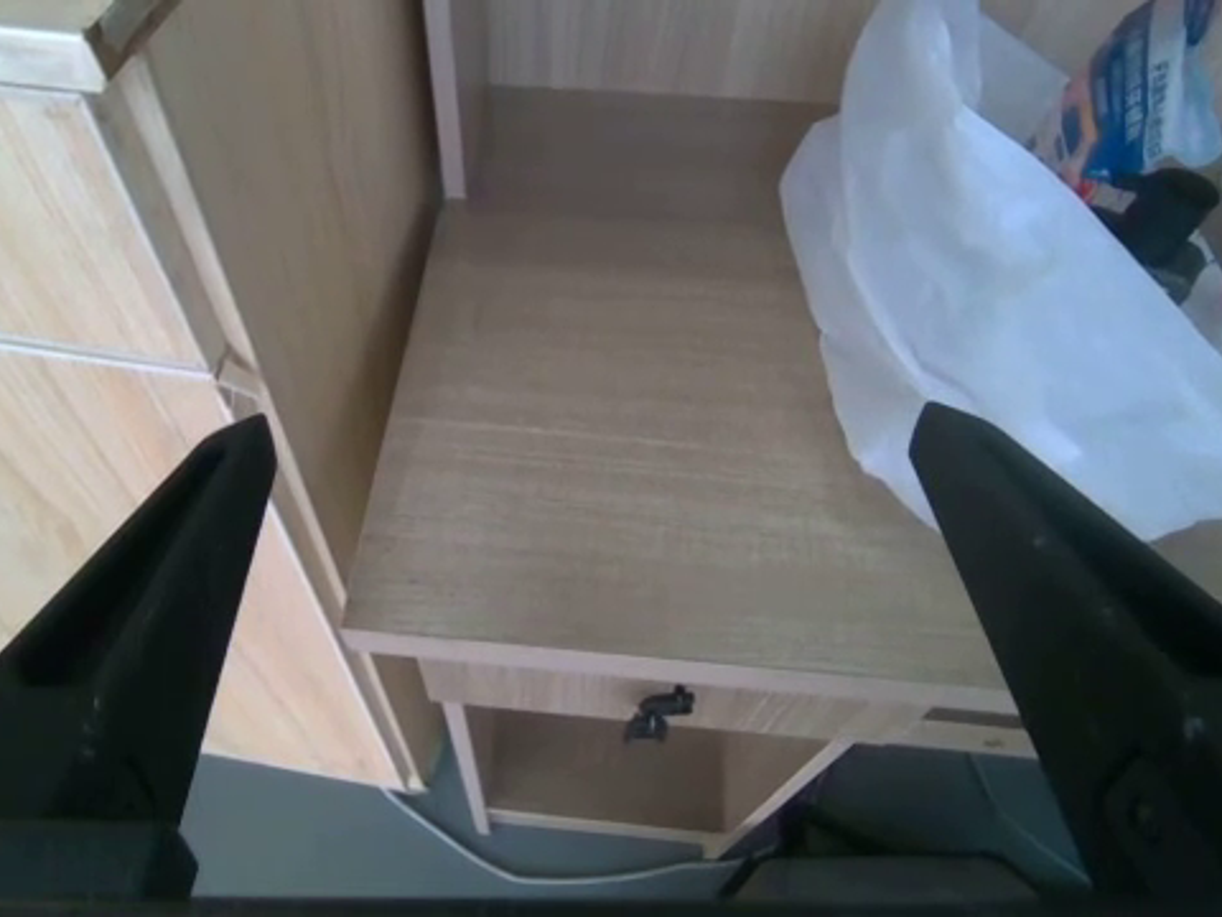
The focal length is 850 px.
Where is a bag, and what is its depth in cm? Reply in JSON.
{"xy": [989, 309], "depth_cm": 39.1}
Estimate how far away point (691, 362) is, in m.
0.50
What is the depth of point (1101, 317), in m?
0.37
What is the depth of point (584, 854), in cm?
99.1
